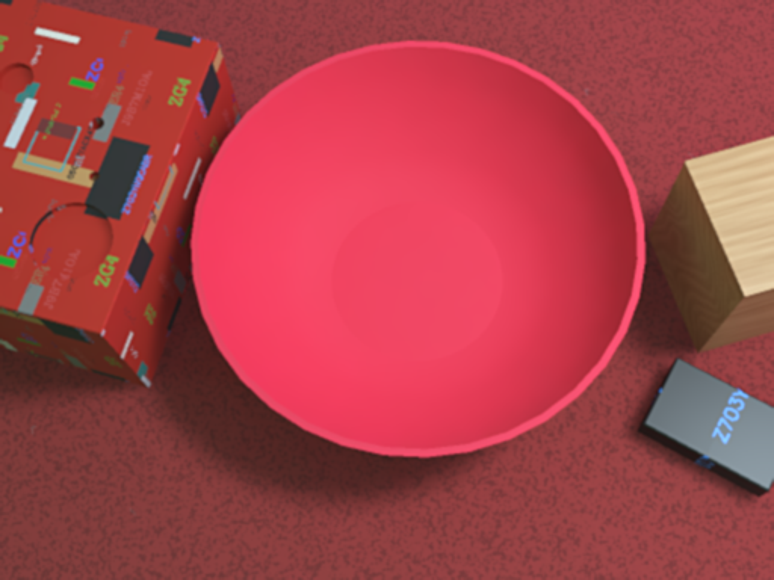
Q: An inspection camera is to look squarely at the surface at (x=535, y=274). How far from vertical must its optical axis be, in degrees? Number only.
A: 35
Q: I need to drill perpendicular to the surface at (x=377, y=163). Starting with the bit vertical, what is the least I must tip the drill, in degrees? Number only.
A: 36
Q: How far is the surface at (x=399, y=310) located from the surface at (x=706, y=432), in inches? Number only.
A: 5.7
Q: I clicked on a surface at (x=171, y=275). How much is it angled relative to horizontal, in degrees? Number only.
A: 90
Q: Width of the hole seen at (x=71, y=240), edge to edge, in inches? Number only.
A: 1.3
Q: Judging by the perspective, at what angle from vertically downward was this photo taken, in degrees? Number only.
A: 21
